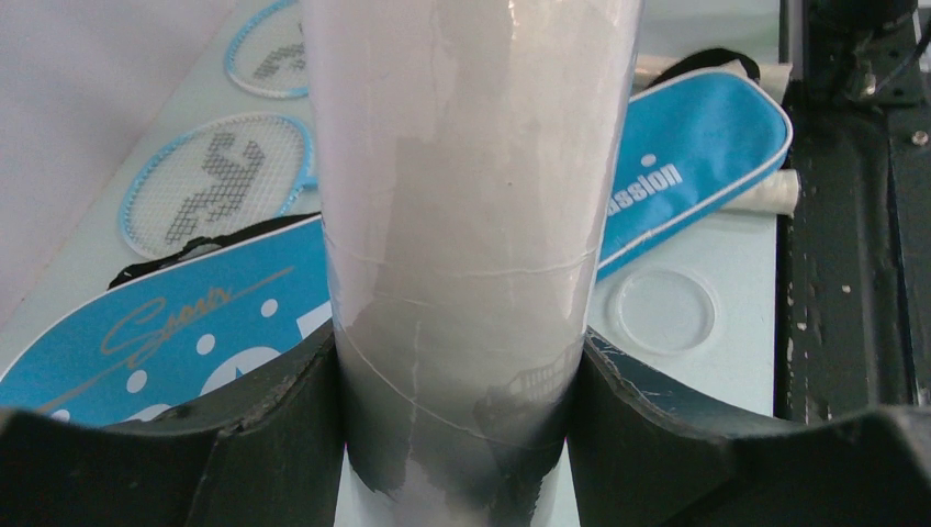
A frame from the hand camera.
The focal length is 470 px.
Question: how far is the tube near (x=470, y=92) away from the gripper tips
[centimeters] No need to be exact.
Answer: 9 cm

